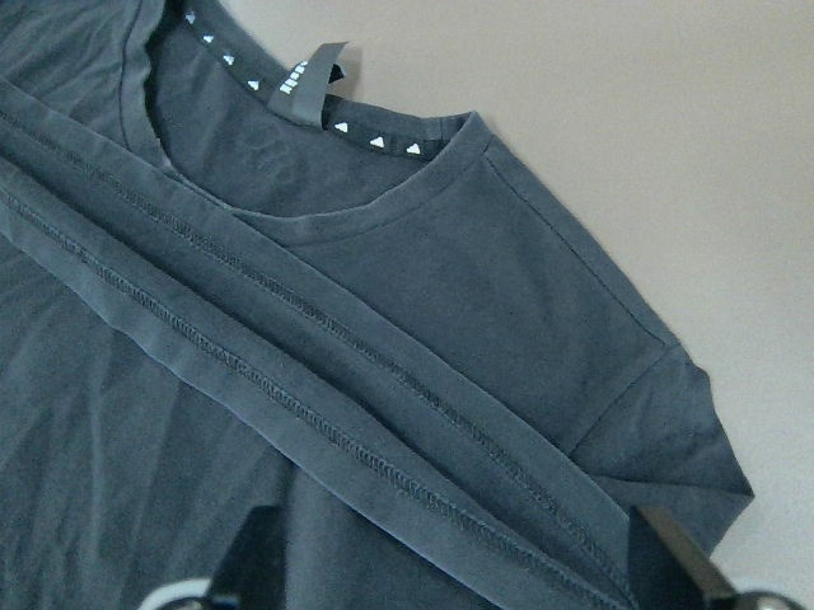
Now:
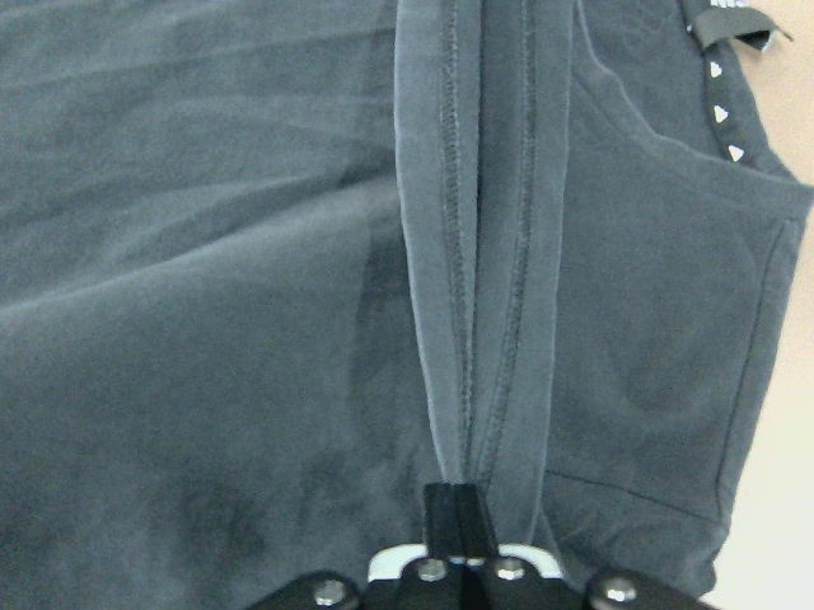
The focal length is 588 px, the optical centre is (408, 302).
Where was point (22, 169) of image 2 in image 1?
out of view
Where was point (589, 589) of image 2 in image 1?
on the gripper
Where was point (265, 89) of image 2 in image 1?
out of view
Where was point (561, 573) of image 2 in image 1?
on the gripper
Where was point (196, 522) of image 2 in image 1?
out of view
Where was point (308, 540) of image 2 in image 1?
out of view
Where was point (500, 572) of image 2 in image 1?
on the gripper
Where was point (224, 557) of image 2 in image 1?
out of view
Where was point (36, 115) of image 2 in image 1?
out of view
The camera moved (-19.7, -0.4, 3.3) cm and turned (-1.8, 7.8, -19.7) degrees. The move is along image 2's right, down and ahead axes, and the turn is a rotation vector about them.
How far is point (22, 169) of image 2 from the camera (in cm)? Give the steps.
In image 1: out of view, so can't triangulate
Estimated depth ≈ 19.1 cm
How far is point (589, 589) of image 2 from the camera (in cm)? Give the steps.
In image 1: it moves with the camera, so can't triangulate
Estimated depth ≈ 9.9 cm
